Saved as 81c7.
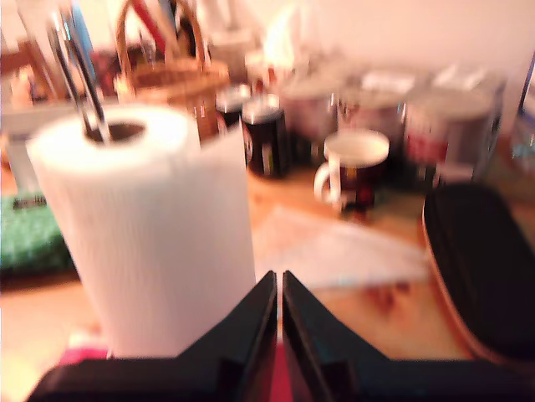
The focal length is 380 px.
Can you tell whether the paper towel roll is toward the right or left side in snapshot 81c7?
left
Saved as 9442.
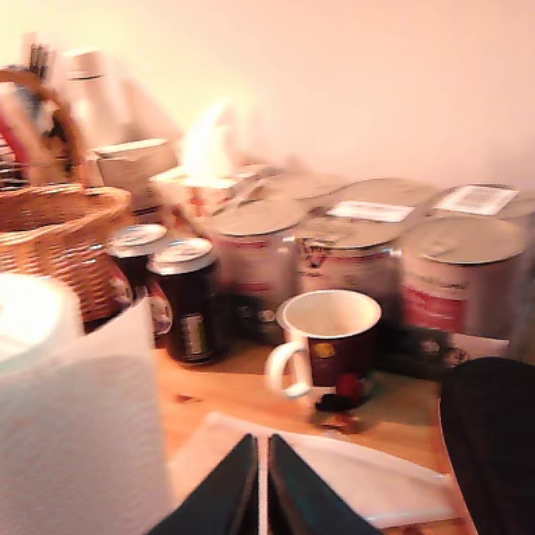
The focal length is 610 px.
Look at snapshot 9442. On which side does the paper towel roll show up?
left
